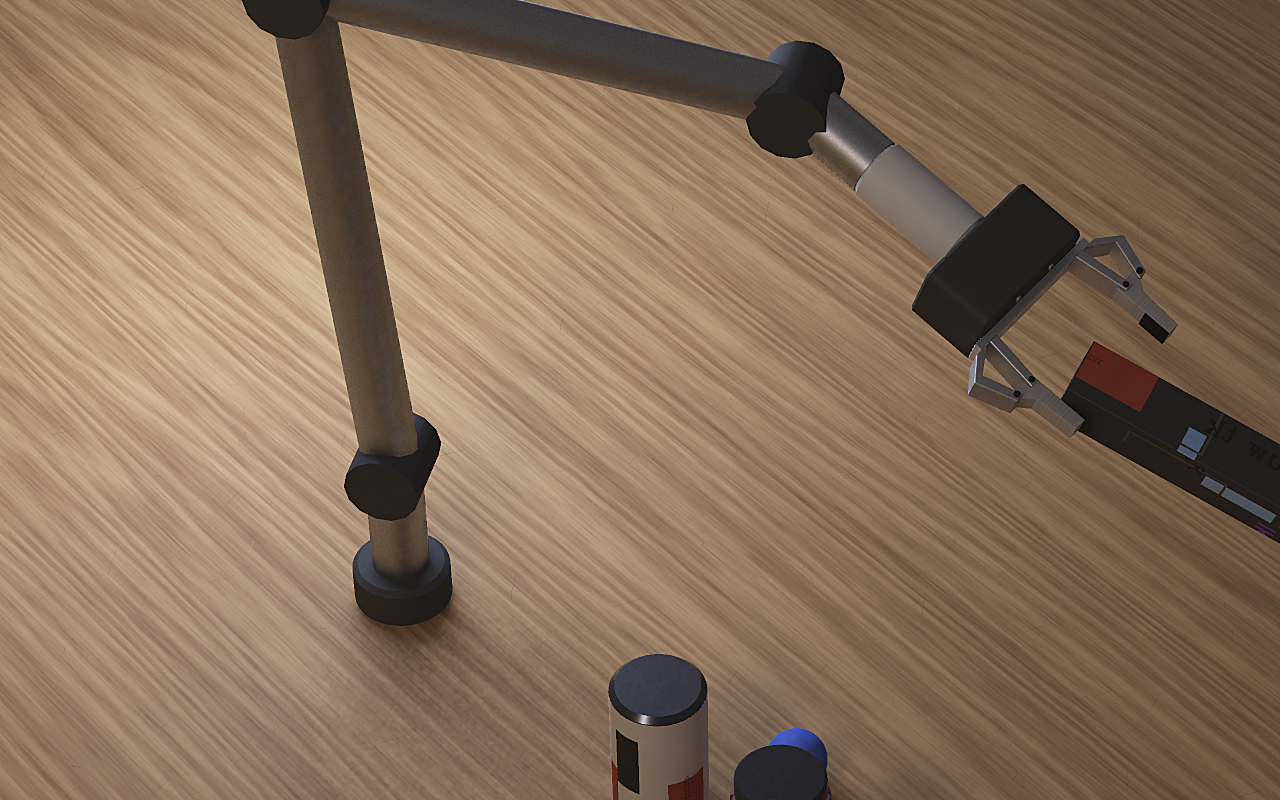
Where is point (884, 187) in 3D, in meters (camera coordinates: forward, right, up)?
(2.595, 0.160, 0.139)

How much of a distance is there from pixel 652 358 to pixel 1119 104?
49.8cm

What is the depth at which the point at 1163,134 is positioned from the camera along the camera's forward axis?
10.719 feet

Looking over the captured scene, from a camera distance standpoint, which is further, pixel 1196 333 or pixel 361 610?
pixel 1196 333

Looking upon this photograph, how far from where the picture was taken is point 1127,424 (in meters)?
2.543

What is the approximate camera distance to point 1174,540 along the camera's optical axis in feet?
9.543

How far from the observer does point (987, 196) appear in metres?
3.212

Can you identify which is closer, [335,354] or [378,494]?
[378,494]

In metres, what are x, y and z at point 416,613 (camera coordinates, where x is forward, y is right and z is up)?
(2.849, -0.160, -0.153)

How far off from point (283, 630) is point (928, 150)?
73.5 centimetres

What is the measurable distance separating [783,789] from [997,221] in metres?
0.394

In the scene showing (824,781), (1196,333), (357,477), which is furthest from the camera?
(1196,333)

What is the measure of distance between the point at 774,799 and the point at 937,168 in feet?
2.801

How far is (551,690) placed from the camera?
2.809m

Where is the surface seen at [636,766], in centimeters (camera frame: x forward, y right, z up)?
(265.1, -0.2, -24.5)

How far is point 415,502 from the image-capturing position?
2.775 meters

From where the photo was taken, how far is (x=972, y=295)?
255.6 cm

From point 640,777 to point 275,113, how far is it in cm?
87.6

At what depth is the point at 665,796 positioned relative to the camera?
266.5 centimetres

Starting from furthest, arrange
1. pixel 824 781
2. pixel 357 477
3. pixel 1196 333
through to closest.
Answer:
1. pixel 1196 333
2. pixel 357 477
3. pixel 824 781

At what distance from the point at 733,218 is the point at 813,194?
0.235 ft

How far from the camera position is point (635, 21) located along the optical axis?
3.399 meters
